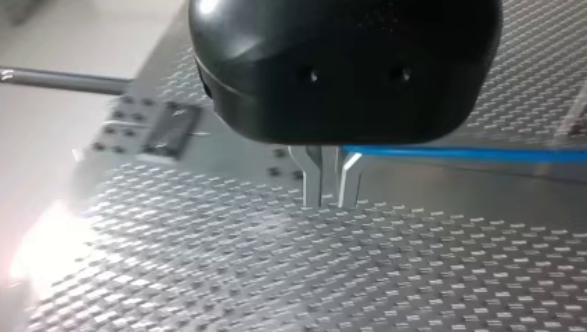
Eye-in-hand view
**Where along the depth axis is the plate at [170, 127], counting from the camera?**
Roughly 56.4 cm from the viewpoint.

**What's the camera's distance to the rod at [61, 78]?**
It's about 69.7 cm away.

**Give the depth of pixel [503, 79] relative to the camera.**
Approximately 57.2 cm.

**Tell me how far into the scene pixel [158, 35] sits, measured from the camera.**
That's 199.9 cm.

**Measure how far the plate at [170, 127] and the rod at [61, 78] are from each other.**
About 27.5 cm.

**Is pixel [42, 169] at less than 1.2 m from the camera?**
no

